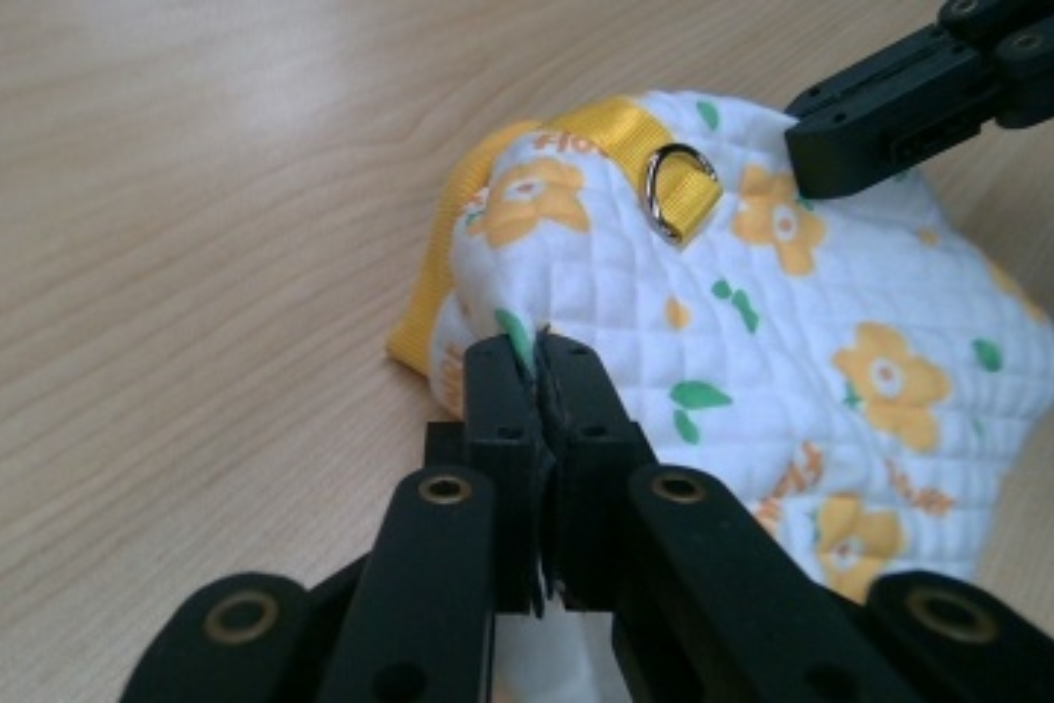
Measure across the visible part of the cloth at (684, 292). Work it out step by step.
Physical size: about 15.2 cm
Opposite edges: (451, 184), (1017, 448)
Apparent size = sqrt((1017 - 451)^2 + (448 - 184)^2) = 625 px
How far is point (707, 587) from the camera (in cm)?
5.6
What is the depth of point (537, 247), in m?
0.100
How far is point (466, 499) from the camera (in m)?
0.069
